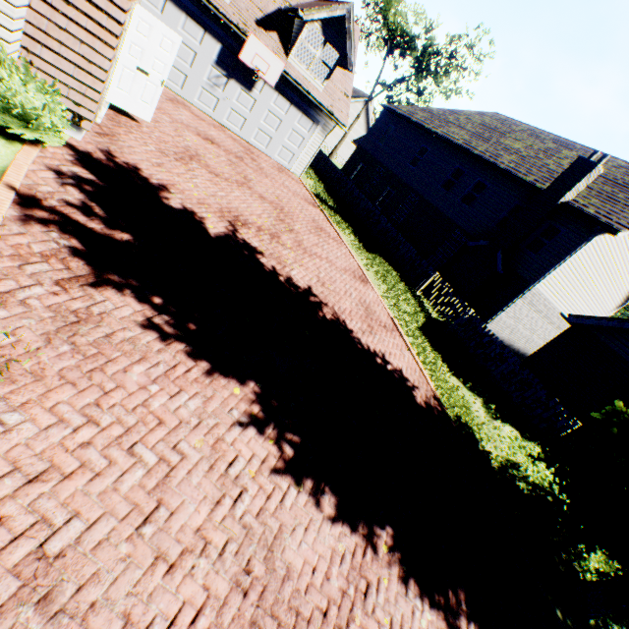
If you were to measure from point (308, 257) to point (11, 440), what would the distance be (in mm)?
8158

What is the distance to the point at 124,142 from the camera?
24.5 feet

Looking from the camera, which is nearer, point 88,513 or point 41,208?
point 88,513

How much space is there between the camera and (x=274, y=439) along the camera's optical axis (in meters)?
4.77

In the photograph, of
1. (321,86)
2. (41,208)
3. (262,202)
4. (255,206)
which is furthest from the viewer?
(321,86)

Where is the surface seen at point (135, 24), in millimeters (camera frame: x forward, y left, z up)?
(7164, 4086, 6616)

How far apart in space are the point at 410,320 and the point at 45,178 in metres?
11.1

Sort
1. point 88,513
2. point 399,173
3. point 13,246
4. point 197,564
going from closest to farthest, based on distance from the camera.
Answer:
point 88,513, point 197,564, point 13,246, point 399,173

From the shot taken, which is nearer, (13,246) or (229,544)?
(229,544)

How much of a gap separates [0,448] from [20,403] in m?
0.44

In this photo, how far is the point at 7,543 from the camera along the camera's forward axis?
2523 millimetres

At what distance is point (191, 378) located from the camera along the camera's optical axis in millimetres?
4484

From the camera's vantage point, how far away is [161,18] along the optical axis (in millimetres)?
11977

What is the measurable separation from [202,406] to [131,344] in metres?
1.27

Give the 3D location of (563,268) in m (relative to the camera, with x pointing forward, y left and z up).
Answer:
(14.35, -11.37, 2.09)

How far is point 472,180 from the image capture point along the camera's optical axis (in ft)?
60.7

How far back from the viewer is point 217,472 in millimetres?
3928

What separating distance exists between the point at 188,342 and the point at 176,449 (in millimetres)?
1619

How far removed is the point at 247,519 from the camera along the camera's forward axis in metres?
3.81

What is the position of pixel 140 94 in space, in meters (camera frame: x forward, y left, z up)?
(8.17, 4.53, 5.71)

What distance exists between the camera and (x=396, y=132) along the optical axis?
24.6 meters

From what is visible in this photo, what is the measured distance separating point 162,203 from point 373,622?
7.95 m

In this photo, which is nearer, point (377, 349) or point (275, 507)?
point (275, 507)
